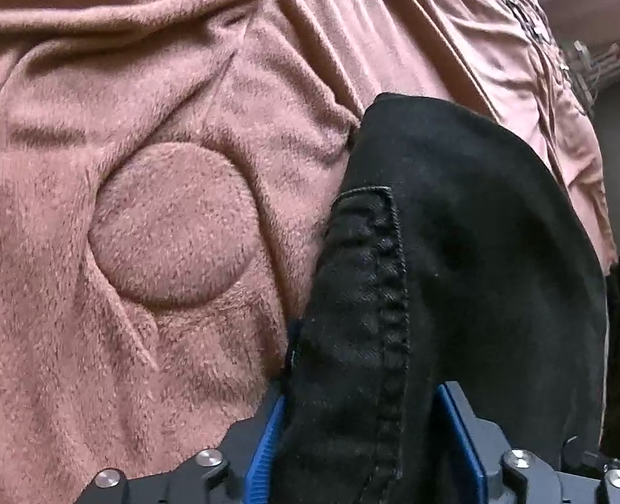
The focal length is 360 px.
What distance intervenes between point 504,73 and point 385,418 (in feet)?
1.284

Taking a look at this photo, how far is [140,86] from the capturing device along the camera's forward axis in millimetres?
97

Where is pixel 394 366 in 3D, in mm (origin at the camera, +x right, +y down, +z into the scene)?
(22, 30, 88)

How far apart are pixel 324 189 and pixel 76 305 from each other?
0.093 m

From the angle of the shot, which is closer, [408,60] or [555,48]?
[408,60]

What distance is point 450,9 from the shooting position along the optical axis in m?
0.274

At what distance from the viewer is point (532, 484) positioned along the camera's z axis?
0.051 metres

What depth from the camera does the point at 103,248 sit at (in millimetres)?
85

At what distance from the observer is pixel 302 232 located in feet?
0.401

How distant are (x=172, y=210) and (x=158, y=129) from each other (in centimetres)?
2.8

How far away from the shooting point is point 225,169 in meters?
0.111

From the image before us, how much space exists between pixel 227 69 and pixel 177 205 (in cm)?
5.9

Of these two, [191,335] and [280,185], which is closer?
[191,335]

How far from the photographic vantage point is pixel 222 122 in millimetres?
114

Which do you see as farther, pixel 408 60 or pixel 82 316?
pixel 408 60

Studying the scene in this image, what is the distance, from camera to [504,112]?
0.287 m

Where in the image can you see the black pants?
[451, 253]

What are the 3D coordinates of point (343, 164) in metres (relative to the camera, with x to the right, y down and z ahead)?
(0.013, -0.036, 0.142)
